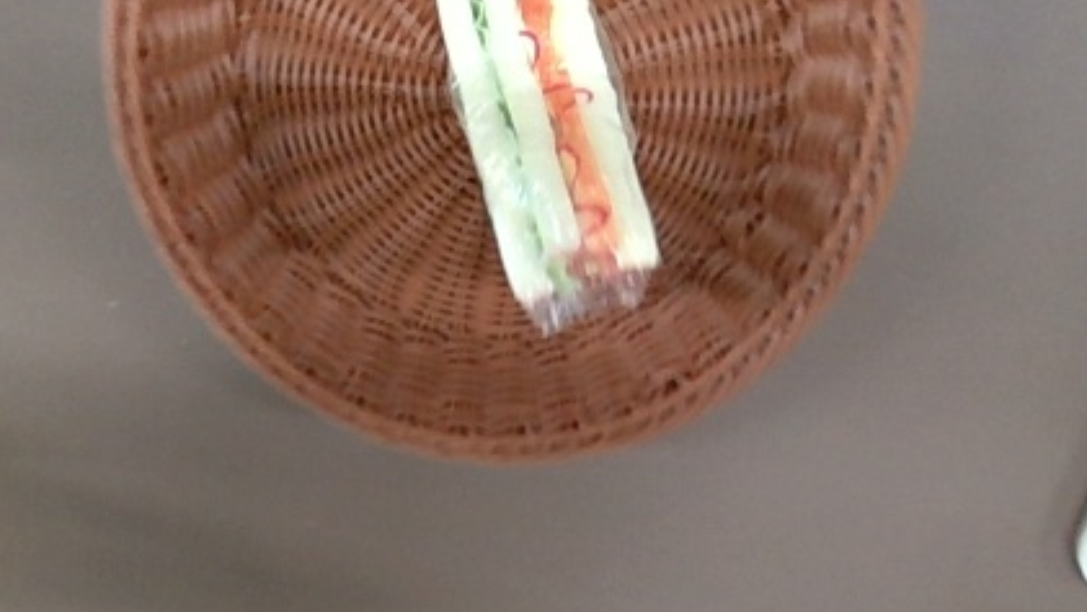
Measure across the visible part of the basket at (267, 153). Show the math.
Real size ≈ 29.2 cm
Edge pixels: (117, 136), (907, 136)
Apparent size = 907 − 117 = 790 px
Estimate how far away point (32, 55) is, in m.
0.414
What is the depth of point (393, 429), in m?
0.427
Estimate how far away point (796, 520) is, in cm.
50.0
